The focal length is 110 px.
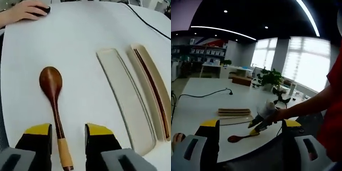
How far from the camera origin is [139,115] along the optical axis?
0.614 ft

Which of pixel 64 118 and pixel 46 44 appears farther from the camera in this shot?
pixel 46 44

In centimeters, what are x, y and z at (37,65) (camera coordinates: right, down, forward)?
(-9.5, -3.9, 20.0)

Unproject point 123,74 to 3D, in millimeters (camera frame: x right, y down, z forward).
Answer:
(81, -22, 223)

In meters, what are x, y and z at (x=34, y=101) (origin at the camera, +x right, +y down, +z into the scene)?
(-0.083, 0.029, 0.168)

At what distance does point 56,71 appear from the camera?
0.627 feet

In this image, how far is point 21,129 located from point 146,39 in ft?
1.420

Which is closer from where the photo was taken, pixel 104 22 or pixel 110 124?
pixel 110 124

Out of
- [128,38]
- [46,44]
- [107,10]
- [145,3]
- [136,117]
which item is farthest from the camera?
[145,3]

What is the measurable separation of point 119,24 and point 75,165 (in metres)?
0.407

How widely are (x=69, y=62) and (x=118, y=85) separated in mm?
109

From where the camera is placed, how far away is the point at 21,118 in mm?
150

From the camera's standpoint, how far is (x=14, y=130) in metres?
0.139

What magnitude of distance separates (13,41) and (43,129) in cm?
25.2

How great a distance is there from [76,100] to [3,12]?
1.191 ft

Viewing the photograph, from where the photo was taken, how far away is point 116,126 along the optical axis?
17.3 centimetres

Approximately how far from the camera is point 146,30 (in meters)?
0.354

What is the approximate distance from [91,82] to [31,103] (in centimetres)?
11.3

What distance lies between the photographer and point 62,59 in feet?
0.714

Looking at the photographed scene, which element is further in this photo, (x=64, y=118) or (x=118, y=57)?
(x=118, y=57)

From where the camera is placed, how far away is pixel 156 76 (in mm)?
221

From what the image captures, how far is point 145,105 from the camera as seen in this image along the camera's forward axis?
0.199 meters

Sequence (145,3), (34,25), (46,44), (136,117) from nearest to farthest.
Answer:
(136,117), (46,44), (34,25), (145,3)
